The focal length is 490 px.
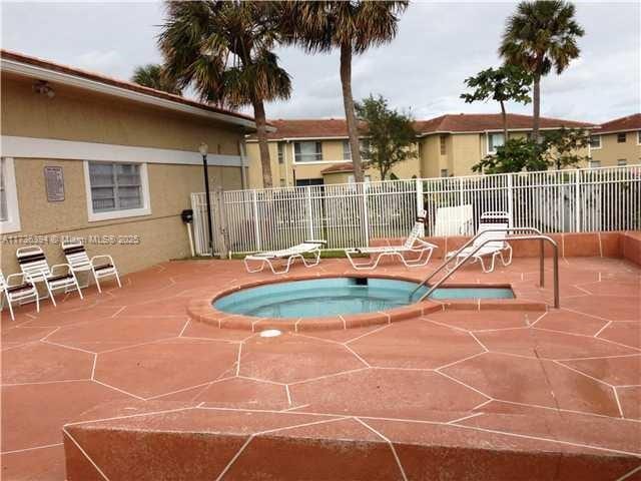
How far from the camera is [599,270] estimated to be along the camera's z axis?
8664 mm

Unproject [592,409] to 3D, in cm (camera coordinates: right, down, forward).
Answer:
(195, 121, 350)

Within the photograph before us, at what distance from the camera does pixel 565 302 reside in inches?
257

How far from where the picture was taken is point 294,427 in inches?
93.7

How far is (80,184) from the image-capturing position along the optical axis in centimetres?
1003

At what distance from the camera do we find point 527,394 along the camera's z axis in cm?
381

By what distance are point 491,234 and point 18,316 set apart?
852cm

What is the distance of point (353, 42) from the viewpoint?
48.4ft

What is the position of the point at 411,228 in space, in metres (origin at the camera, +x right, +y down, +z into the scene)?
(2.28, -0.29, 12.29)

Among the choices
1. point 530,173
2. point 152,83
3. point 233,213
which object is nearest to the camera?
point 530,173

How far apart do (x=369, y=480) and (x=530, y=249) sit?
368 inches

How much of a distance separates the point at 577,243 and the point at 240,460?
9.85m

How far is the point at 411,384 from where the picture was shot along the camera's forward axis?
4.11 meters

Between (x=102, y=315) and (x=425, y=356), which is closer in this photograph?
(x=425, y=356)

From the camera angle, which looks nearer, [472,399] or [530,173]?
[472,399]

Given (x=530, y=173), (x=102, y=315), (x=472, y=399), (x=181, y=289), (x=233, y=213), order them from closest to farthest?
(x=472, y=399) → (x=102, y=315) → (x=181, y=289) → (x=530, y=173) → (x=233, y=213)

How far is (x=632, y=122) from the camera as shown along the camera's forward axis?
133 feet

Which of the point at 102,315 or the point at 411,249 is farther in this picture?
the point at 411,249

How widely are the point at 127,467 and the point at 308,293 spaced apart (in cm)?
684

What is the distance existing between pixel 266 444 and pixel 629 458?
1.53m

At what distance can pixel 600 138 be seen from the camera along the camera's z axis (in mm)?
42281

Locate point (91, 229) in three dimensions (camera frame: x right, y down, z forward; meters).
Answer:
(-4.82, -0.22, 10.30)

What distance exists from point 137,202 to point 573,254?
33.1ft
